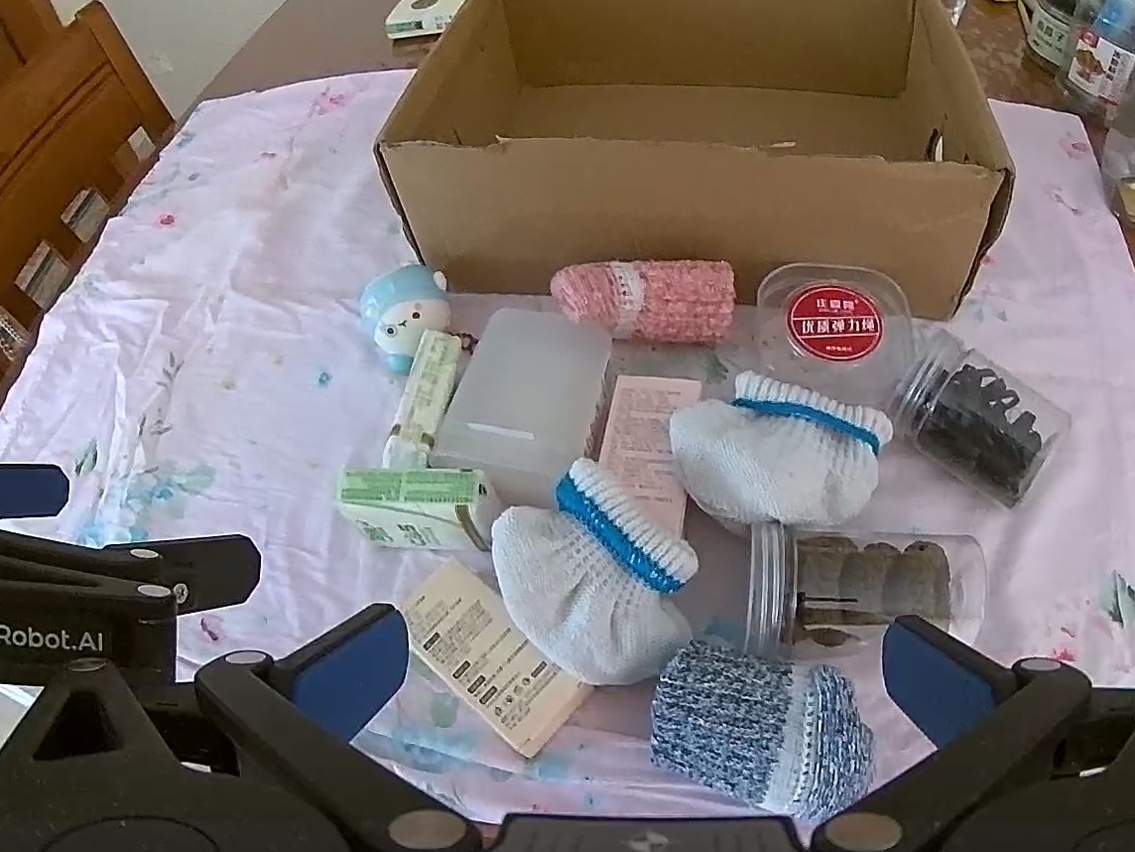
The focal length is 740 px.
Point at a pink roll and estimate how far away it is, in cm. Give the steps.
Pixel: (644, 301)
Edges: (551, 294), (734, 304)
Span in the image = √((734 − 551)² + (304 − 294)²) = 183 px
Real span ≈ 8.3 cm
Distance = focal length × real span ÷ span in the image = 740 × 8.3 ÷ 183 = 33.6 cm
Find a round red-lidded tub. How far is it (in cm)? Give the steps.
Pixel: (837, 326)
Edges: (759, 318), (915, 346)
Span in the image = √((915 − 759)² + (346 − 318)²) = 158 px
Real span ≈ 7.3 cm
Distance = focal length × real span ÷ span in the image = 740 × 7.3 ÷ 158 = 34.2 cm
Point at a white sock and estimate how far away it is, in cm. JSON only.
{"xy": [589, 589], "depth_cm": 26.3}
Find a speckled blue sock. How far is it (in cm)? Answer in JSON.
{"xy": [753, 723], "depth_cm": 23.7}
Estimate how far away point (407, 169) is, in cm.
32.1
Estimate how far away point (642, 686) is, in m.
0.287
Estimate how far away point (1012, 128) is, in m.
0.459
